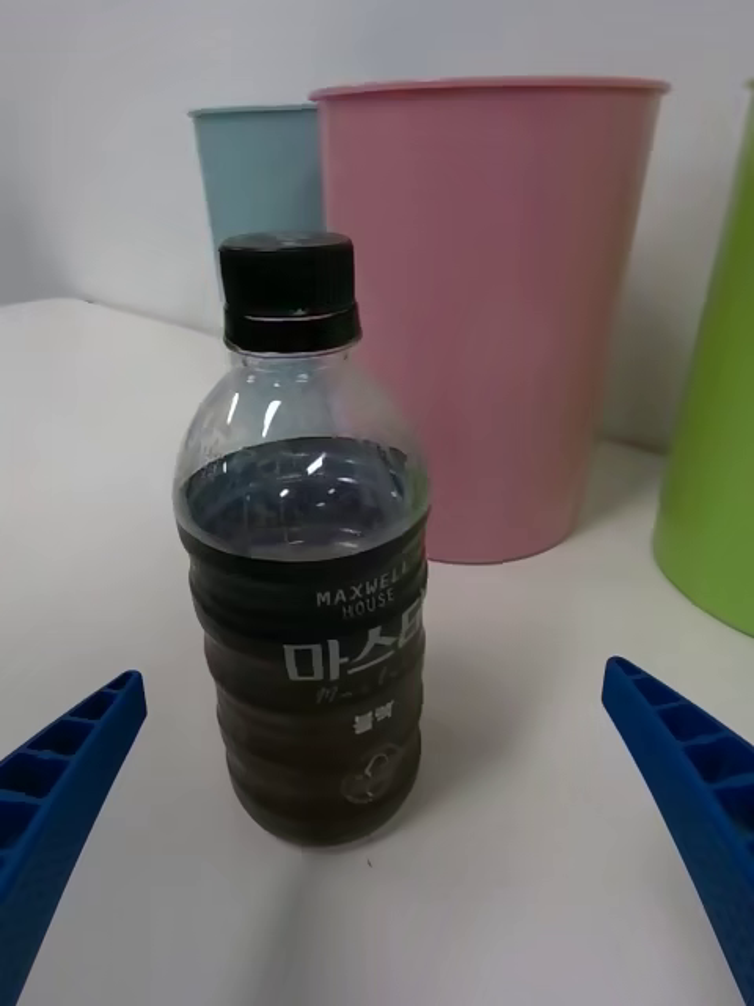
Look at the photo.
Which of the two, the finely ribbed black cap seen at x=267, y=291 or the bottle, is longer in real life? the bottle
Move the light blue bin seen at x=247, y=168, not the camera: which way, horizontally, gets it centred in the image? right
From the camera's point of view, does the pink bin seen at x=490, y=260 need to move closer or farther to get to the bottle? closer
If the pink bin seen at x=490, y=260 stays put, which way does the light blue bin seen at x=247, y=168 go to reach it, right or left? right
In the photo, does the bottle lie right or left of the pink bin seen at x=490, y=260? left
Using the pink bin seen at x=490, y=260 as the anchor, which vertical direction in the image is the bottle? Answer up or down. down
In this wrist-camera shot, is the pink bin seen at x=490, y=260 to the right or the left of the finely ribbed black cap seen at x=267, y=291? right
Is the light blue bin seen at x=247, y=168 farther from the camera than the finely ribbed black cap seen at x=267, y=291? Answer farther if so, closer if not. farther
